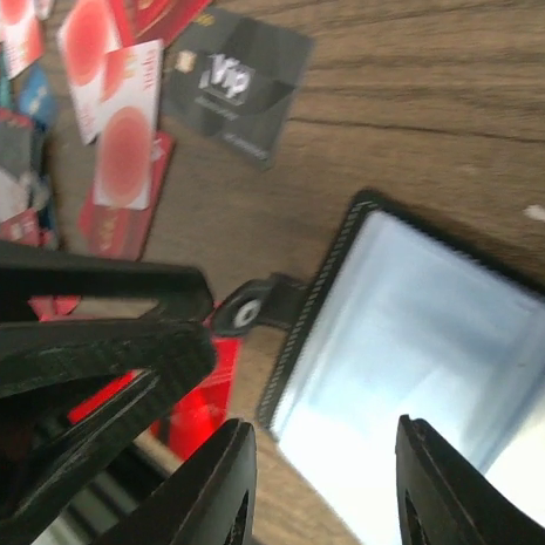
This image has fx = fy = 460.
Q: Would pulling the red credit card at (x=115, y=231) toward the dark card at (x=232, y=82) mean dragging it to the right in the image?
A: yes
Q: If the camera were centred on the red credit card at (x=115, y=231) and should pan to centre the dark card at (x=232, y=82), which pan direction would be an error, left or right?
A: left
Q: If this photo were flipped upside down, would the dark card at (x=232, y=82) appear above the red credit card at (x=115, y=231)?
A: no
